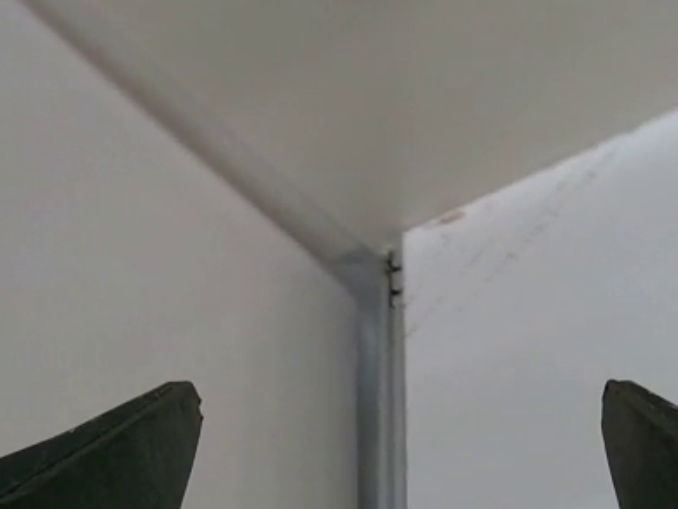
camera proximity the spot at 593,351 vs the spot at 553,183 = spot at 593,351
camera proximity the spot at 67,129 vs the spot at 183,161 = spot at 67,129
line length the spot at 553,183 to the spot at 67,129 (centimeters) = 40.0
